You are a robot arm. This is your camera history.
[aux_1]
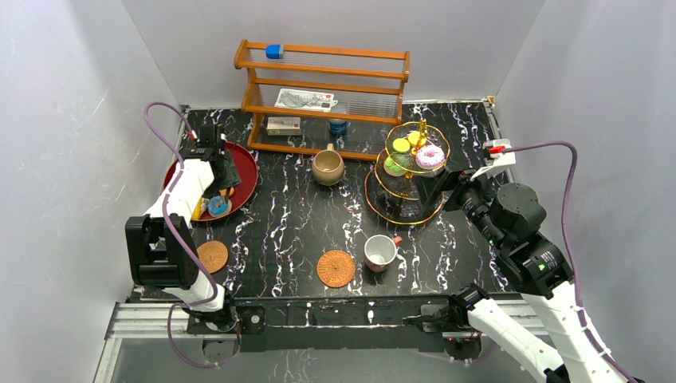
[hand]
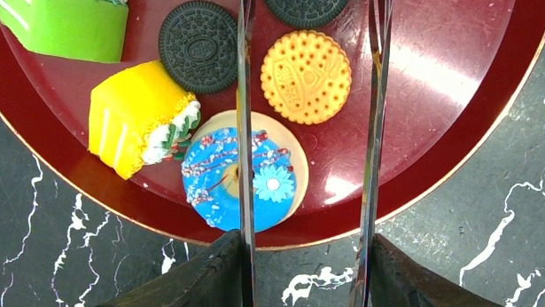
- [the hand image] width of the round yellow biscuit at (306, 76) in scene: 4.7 cm.
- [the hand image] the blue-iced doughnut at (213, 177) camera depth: 20.2 cm.
